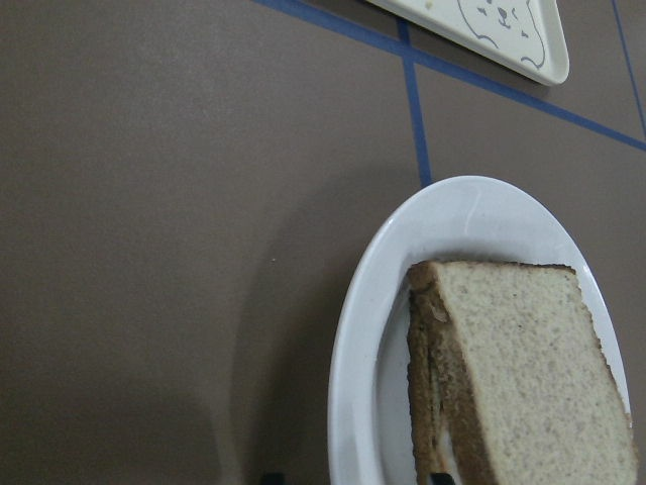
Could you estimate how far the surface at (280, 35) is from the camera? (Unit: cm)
The depth is 21.6 cm.
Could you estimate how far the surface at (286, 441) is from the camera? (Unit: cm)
The depth is 17.6 cm.
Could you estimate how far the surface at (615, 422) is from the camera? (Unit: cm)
The depth is 21.9 cm.
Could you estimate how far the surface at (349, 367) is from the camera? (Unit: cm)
The depth is 16.4 cm.
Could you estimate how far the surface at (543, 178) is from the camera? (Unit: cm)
The depth is 34.6 cm.
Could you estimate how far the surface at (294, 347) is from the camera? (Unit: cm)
The depth is 18.7 cm.
